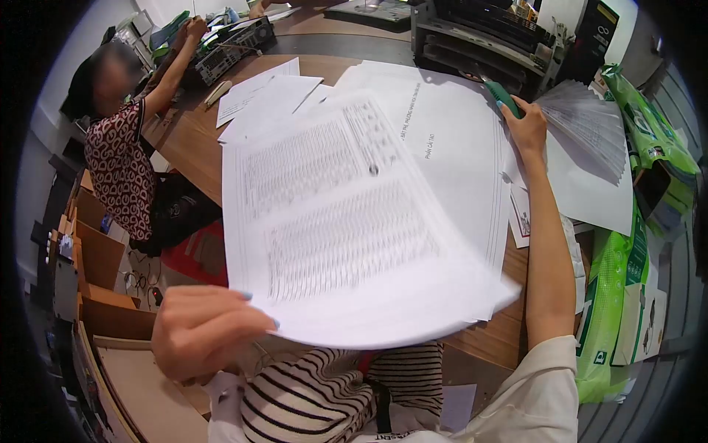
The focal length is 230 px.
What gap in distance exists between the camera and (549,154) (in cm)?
27.3

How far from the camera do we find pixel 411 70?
38.3cm

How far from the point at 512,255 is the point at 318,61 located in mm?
553

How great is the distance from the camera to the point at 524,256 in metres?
0.24

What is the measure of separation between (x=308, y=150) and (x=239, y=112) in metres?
0.24

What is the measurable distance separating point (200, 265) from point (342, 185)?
1122mm

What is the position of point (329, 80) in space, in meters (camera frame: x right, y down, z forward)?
(-0.069, -0.292, 0.394)

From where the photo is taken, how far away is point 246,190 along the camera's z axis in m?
0.33

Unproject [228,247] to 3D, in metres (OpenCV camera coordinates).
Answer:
(-0.199, 0.035, 0.293)

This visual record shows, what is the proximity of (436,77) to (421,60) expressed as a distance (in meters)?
0.07

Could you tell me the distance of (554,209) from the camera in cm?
21.8

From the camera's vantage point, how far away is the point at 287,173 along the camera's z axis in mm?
321

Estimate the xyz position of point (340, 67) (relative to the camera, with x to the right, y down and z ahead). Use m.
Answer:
(-0.051, -0.340, 0.408)

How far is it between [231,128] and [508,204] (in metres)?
0.52

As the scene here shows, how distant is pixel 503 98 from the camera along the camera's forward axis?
0.29 meters

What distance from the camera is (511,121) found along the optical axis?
0.27 m

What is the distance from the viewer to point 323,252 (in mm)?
259
